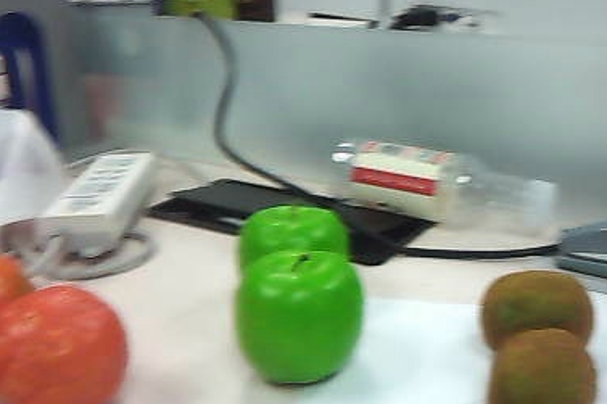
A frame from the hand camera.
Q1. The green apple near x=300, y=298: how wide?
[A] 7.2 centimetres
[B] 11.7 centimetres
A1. [A] 7.2 centimetres

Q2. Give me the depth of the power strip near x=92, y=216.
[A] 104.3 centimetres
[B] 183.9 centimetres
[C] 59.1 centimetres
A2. [C] 59.1 centimetres

